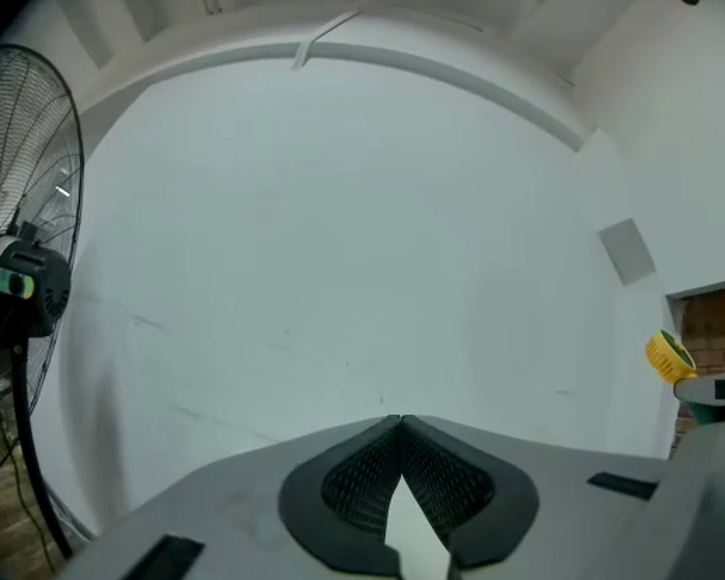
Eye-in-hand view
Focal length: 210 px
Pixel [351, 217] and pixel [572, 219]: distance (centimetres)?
67.8 centimetres
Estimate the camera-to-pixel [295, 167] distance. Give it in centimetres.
45.2 centimetres
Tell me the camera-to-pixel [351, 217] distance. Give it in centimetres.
42.2 centimetres
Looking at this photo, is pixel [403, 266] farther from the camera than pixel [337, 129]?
nope
